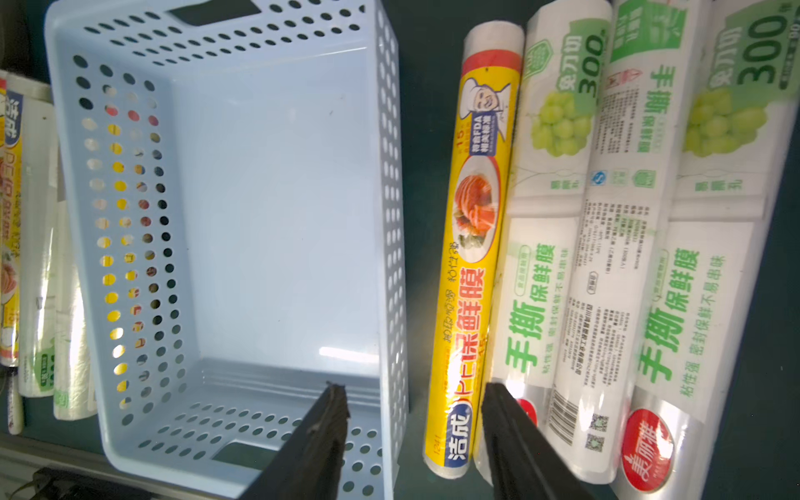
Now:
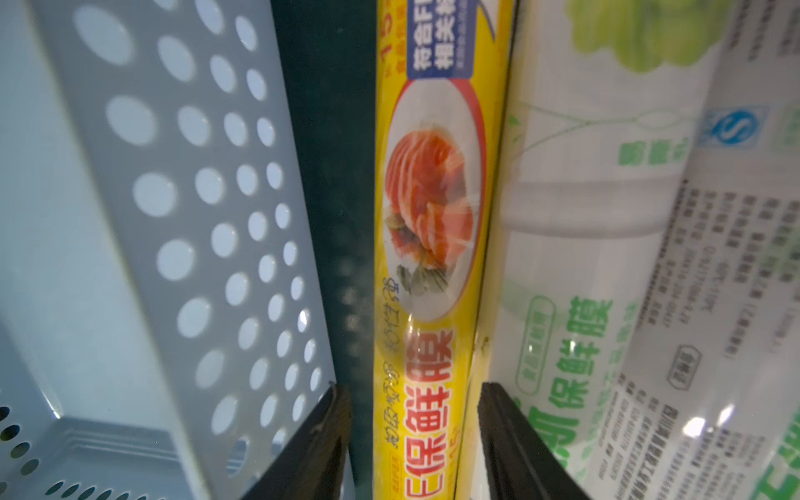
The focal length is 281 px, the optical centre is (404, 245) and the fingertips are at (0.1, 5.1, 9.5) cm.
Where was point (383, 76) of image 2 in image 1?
[457, 153]
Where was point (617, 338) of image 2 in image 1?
[559, 265]
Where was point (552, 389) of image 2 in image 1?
[531, 291]
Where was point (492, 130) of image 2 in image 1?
[503, 176]
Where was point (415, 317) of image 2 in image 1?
[466, 261]
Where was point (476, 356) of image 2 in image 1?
[495, 287]
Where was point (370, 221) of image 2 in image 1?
[443, 217]
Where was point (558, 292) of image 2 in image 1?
[531, 242]
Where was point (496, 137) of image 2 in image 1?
[505, 179]
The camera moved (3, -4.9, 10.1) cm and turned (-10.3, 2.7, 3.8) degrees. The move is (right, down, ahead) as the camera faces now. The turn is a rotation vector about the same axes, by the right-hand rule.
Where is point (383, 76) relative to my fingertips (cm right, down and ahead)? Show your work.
Match in image 1: (457, 153)
Lens distortion: small
Without the rotation = (457, 153) rotated by (10.3, -2.7, -3.8) degrees = (439, 91)
Parallax in x = 439 − 383 = 56 px
Pixels from centre = 439 − 404 = 35 px
Depth = (focal length × move right − pixels from centre × move ahead) / parallax = (281 × 3 − 35 × 10.1) / 56 = (843 − 353.5) / 56 = 489.5 / 56 = 8.7 cm
Right of the camera ≈ -0.7 cm
Down from the camera ≈ -4.9 cm
From the fingertips = (right, down, depth) − fingertips = (-0.7, -4.9, 8.7) − (0.1, 5.1, 9.5) = (-0.8, -10.0, -0.8) cm
Between the fingers? no
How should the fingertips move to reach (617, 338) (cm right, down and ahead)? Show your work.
Match in image 1: (559, 265)
Lens distortion: small
Without the rotation = (559, 265) rotated by (10.3, -2.7, -3.8) degrees = (542, 205)
Parallax in y = 205 − 338 = -133 px
Pixels from centre = 205 − 245 = -40 px
Depth = (focal length × move down − pixels from centre × move ahead) / parallax = (281 × (-4.9) − (-40) × 10.1) / (-133) = (-1376.9 − (-404)) / (-133) = -972.9 / (-133) = 7.3 cm
Right of the camera = (x − centre x) × depth / focal length = (617 − 404) × 7.3 / 281 = 5.5 cm
Down from the camera = (y − centre y) × depth / focal length = (338 − 245) × 7.3 / 281 = 2.4 cm
From the fingertips = (right, down, depth) − fingertips = (5.5, 2.4, 7.3) − (0.1, 5.1, 9.5) = (5.4, -2.7, -2.2) cm
Between the fingers? no
